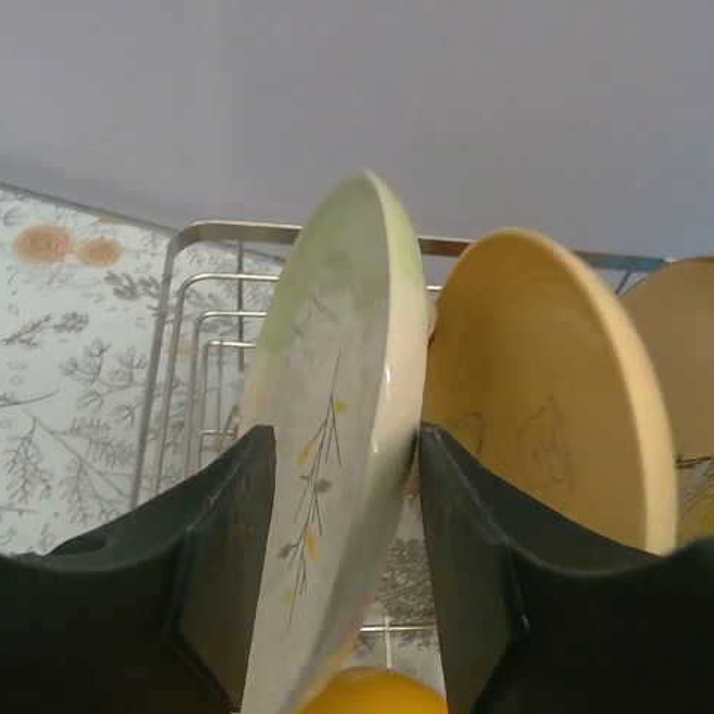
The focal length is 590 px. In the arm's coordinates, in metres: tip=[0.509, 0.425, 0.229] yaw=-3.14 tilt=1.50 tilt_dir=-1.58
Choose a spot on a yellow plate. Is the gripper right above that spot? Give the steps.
Yellow plate: at (505, 311)
Spot straight below the gripper: (296, 618)
Error right in the picture ≈ 0.080 m
Error up in the picture ≈ 0.105 m
Picture right, in the arm's axes = (cos(yaw), sin(yaw)) = (cos(-3.14), sin(-3.14)) = (-1.000, -0.002)
Picture up, in the arm's axes = (-sin(yaw), cos(yaw)) = (0.002, -1.000)
Move = error right × picture right + error up × picture up = 0.080 × (-1.000, -0.002) + 0.105 × (0.002, -1.000) = (-0.080, -0.105) m
Target = tip + move = (0.509, 0.425) + (-0.080, -0.105) = (0.429, 0.320) m
Distance to move = √((-0.080)² + (-0.105)²) = 0.132 m
Lined up (within 0.02 m)? 0.132 ≥ 0.02, so no
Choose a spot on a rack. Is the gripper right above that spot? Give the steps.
Rack: at (204, 338)
Spot straight below the gripper: (296, 618)
Error right in the picture ≈ -0.075 m
Error up in the picture ≈ 0.177 m
Picture right, in the arm's axes = (cos(yaw), sin(yaw)) = (cos(-3.14), sin(-3.14)) = (-1.000, -0.002)
Picture up, in the arm's axes = (-sin(yaw), cos(yaw)) = (0.002, -1.000)
Move = error right × picture right + error up × picture up = -0.075 × (-1.000, -0.002) + 0.177 × (0.002, -1.000) = (0.075, -0.177) m
Target = tip + move = (0.509, 0.425) + (0.075, -0.177) = (0.584, 0.248) m
Distance to move = √(0.075² + (-0.177)²) = 0.192 m
Lined up (within 0.02 m)? 0.192 ≥ 0.02, so no
